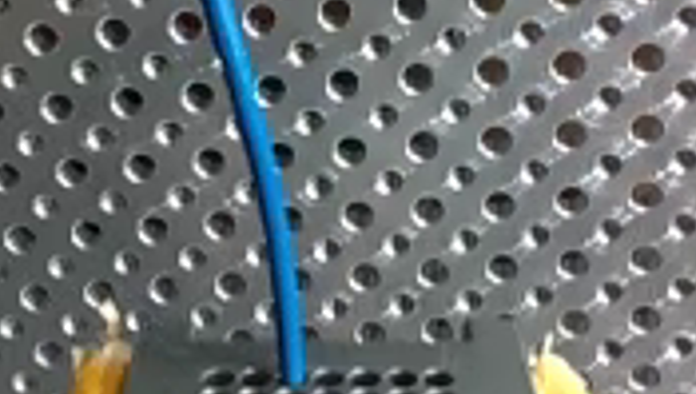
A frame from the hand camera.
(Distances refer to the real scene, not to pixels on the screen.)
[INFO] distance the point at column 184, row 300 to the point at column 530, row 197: 10.6cm
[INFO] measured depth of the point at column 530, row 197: 33.5cm
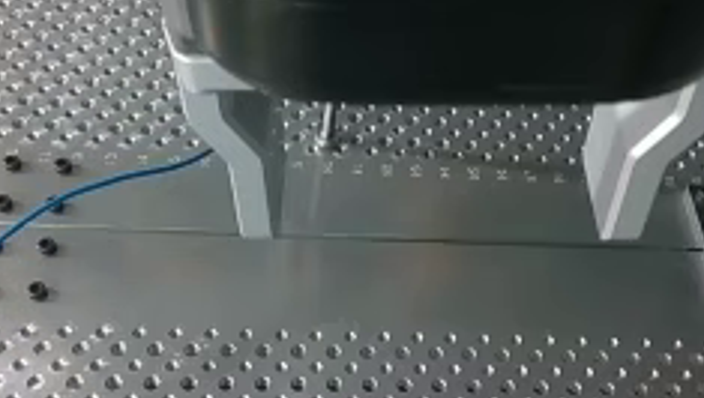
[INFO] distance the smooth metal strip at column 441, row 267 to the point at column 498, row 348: 6.2cm
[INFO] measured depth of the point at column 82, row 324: 51.8cm
